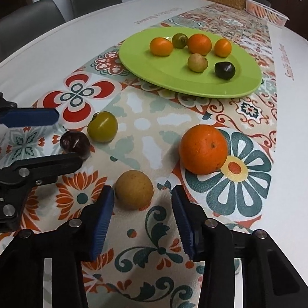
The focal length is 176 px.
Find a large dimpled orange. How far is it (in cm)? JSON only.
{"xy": [203, 149], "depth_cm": 12.2}
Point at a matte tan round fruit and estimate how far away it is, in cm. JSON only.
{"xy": [134, 189], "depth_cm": 11.5}
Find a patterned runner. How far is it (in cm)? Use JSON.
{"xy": [160, 254], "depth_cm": 10.8}
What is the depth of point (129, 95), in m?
0.200
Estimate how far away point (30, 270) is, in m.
0.043
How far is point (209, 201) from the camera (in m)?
0.129
